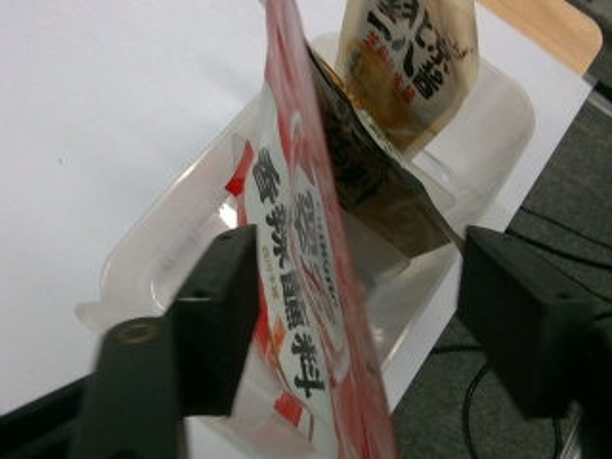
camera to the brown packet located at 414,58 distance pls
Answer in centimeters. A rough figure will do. 21 cm.
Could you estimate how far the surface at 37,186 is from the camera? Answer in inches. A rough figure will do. 11 in.
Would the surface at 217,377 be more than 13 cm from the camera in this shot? No.
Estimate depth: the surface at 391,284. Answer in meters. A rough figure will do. 0.27 m.
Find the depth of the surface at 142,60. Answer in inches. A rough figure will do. 12 in.
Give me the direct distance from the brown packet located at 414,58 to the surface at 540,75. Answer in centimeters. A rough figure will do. 21 cm.
